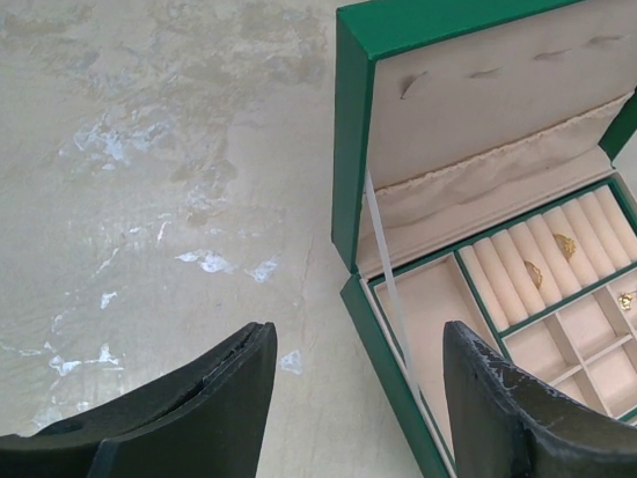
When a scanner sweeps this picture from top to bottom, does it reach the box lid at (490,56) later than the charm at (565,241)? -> no
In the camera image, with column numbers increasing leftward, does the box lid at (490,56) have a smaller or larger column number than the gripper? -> smaller
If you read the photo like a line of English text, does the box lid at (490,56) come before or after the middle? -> after
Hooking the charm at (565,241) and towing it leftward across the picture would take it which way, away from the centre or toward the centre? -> toward the centre
